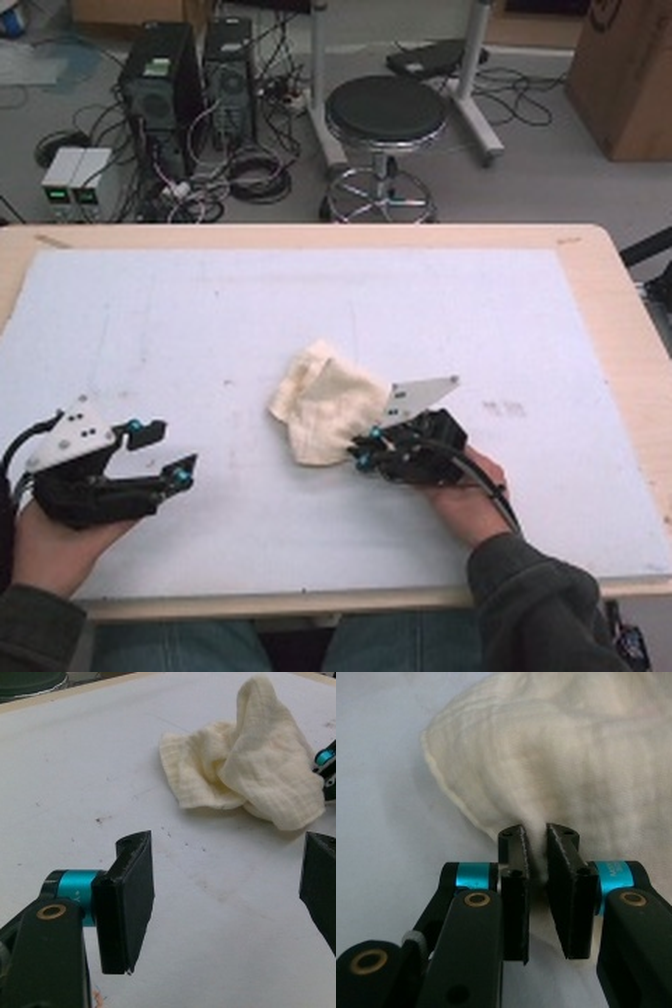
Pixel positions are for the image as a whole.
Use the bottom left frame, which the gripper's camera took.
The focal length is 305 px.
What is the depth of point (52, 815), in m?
0.249
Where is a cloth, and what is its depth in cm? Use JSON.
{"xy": [252, 770], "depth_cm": 24.2}
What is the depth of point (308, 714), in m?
0.439
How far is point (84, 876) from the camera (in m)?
0.081
